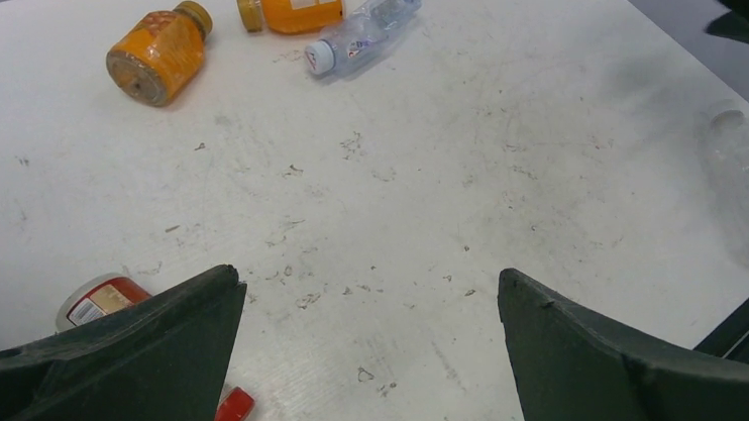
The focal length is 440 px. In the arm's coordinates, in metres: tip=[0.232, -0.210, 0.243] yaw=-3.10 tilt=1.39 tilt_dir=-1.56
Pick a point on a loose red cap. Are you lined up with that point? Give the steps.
Loose red cap: at (231, 417)
Spot straight below the gripper: (331, 384)
Error right in the image ≈ -0.068 m
Error up in the image ≈ -0.029 m
Image right, in the arm's axes = (cos(yaw), sin(yaw)) = (cos(-3.10), sin(-3.10)) = (-0.999, -0.042)
Image up, in the arm's axes = (-sin(yaw), cos(yaw)) = (0.042, -0.999)
Move = error right × image right + error up × image up = -0.068 × (-0.999, -0.042) + (-0.029) × (0.042, -0.999) = (0.067, 0.032) m
Target = tip + move = (0.232, -0.210) + (0.067, 0.032) = (0.299, -0.178) m
Length of the move = √(0.067² + 0.032²) = 0.074 m
Lined up (within 0.02 m)? 0.074 ≥ 0.02, so no
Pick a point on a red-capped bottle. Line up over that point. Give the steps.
Red-capped bottle: at (103, 299)
Spot straight below the gripper: (331, 384)
Error right in the image ≈ -0.166 m
Error up in the image ≈ 0.043 m
Image right, in the arm's axes = (cos(yaw), sin(yaw)) = (cos(-3.10), sin(-3.10)) = (-0.999, -0.042)
Image up, in the arm's axes = (-sin(yaw), cos(yaw)) = (0.042, -0.999)
Move = error right × image right + error up × image up = -0.166 × (-0.999, -0.042) + 0.043 × (0.042, -0.999) = (0.168, -0.036) m
Target = tip + move = (0.232, -0.210) + (0.168, -0.036) = (0.400, -0.246) m
Length of the move = √(0.168² + (-0.036)²) = 0.172 m
Lined up before moving (within 0.02 m)? 0.172 ≥ 0.02, so no
